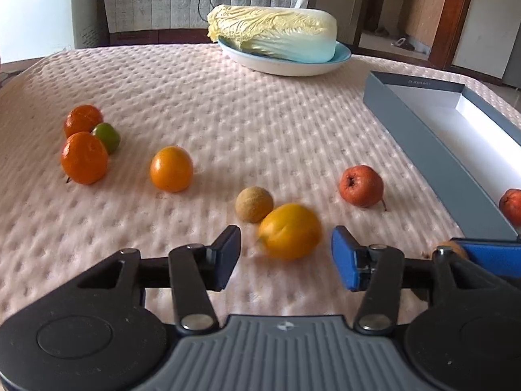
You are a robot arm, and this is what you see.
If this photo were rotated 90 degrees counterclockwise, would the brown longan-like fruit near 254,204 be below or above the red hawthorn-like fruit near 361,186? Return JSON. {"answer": "below"}
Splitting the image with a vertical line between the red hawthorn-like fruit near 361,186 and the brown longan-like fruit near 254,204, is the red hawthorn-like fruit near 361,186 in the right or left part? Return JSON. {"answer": "right"}
